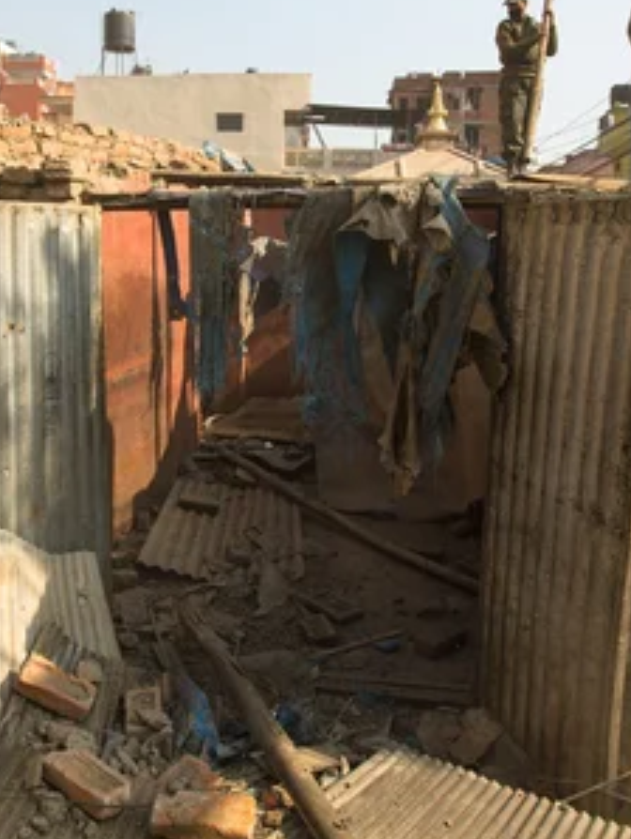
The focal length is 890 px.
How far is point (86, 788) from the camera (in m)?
3.621
